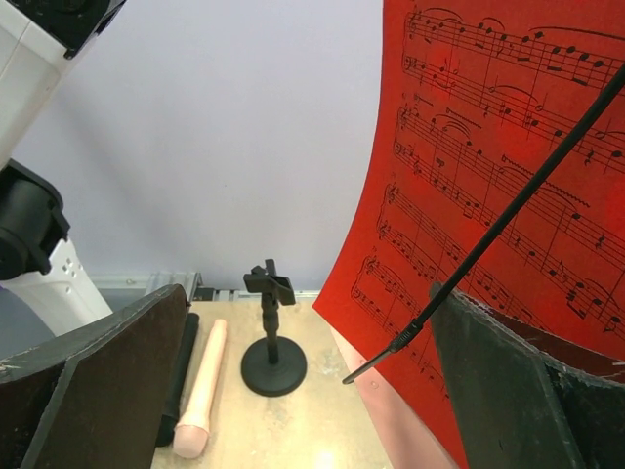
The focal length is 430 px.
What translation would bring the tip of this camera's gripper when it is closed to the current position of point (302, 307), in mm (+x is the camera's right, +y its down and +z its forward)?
(-17, 113, 675)

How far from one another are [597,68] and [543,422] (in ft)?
0.299

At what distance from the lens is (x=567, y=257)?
4.89 inches

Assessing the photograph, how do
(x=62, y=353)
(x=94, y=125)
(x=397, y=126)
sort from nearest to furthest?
(x=62, y=353) → (x=397, y=126) → (x=94, y=125)

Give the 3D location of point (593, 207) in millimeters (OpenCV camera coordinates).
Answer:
(77, -7, 116)

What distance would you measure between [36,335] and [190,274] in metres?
0.289

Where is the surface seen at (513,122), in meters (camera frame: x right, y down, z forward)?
(0.065, -0.036, 0.137)

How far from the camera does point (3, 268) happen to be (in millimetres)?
298

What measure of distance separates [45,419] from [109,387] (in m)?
0.022

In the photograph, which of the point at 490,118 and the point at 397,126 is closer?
the point at 490,118

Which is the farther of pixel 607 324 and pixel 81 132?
pixel 81 132

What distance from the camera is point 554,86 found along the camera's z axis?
12.3 centimetres

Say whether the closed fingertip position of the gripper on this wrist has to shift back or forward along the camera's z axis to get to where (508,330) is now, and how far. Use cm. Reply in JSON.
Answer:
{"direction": "back", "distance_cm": 5.1}

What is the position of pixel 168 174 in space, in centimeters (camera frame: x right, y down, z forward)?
(-24.2, -10.1, 71.0)

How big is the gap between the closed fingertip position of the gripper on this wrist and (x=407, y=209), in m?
0.077

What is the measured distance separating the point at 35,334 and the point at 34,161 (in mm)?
307

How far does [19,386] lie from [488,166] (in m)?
0.145

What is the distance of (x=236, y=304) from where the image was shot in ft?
2.680

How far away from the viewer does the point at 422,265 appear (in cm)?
18.9

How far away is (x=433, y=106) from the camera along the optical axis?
0.170 meters

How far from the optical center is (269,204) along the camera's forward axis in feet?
2.473

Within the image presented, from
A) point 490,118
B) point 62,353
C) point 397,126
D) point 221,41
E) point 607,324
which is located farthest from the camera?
point 221,41

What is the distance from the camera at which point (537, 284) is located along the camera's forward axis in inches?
5.29

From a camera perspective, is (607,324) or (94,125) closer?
(607,324)

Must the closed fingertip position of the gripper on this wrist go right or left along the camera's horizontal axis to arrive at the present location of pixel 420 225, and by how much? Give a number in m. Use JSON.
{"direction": "right", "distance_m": 0.051}

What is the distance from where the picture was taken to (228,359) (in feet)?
2.373

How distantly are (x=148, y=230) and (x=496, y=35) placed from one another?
0.746 metres
